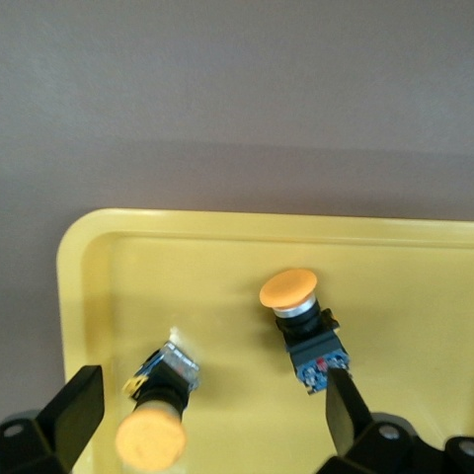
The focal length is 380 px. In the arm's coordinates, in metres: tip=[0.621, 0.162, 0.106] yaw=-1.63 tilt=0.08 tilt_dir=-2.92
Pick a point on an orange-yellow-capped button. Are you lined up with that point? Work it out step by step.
Orange-yellow-capped button: at (288, 288)
Spot straight below the gripper: (223, 294)
Offset right in the picture: about 0.044 m
Offset up in the picture: about 0.009 m
Picture right, in the arm's axes = (cos(yaw), sin(yaw)) = (cos(-1.63), sin(-1.63)) = (-0.059, -0.998)
Picture up, in the arm's axes = (-sin(yaw), cos(yaw)) = (0.998, -0.059)
Move = offset right * picture right + offset up * picture up = 0.044 * (-0.059, -0.998) + 0.009 * (0.998, -0.059) = (0.006, -0.044) m
New position = tip + move = (0.621, 0.162) + (0.006, -0.044) = (0.627, 0.118) m
Length of the move = sqrt(0.006^2 + (-0.044)^2) = 0.044 m
Lined up (within 0.02 m)? 0.044 >= 0.02, so no
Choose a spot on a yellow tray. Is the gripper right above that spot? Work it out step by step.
Yellow tray: at (444, 308)
Spot straight below the gripper: (223, 294)
Offset right in the picture: about 0.160 m
Offset up in the picture: about -0.015 m
Picture right, in the arm's axes = (cos(yaw), sin(yaw)) = (cos(-1.63), sin(-1.63)) = (-0.059, -0.998)
Picture up, in the arm's axes = (-sin(yaw), cos(yaw)) = (0.998, -0.059)
Move = offset right * picture right + offset up * picture up = 0.160 * (-0.059, -0.998) + (-0.015) * (0.998, -0.059) = (-0.024, -0.159) m
New position = tip + move = (0.621, 0.162) + (-0.024, -0.159) = (0.597, 0.003) m
Length of the move = sqrt((-0.024)^2 + (-0.159)^2) = 0.161 m
Lined up (within 0.02 m)? 0.161 >= 0.02, so no
